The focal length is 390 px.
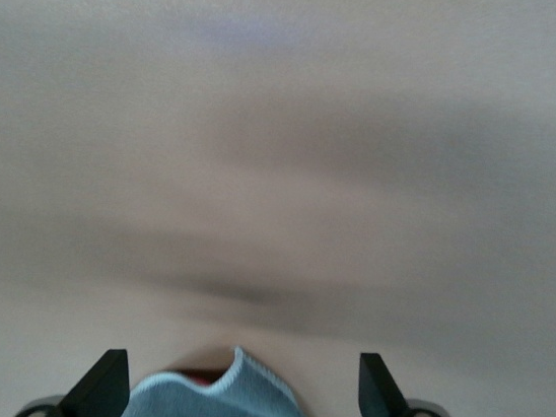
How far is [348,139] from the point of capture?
0.178 meters

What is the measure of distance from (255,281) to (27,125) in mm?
132

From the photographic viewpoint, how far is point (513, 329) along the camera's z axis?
0.214 meters

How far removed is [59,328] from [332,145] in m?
0.187

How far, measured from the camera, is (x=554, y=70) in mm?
164

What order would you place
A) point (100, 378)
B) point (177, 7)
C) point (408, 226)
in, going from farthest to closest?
1. point (408, 226)
2. point (177, 7)
3. point (100, 378)

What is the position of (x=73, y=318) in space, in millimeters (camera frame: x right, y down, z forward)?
(-117, 63, 222)

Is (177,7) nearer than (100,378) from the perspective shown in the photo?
No

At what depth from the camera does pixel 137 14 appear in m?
0.161

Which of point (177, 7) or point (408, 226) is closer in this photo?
point (177, 7)

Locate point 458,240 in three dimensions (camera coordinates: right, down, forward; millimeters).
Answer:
(89, 16, 195)

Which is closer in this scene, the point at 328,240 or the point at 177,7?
the point at 177,7

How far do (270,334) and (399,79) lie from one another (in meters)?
0.148

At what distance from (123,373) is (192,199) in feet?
0.272

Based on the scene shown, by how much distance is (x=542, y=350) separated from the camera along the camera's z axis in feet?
0.719

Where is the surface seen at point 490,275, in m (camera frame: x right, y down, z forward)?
(0.110, 0.035, 0.202)

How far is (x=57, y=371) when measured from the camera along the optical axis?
23.8cm

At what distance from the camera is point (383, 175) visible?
0.183 m

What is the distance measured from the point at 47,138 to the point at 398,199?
0.168m

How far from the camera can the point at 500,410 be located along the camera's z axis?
0.238 metres

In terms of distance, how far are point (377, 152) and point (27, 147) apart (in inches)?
6.45

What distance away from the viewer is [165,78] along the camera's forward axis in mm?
170

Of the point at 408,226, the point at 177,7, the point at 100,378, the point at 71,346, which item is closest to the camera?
the point at 100,378
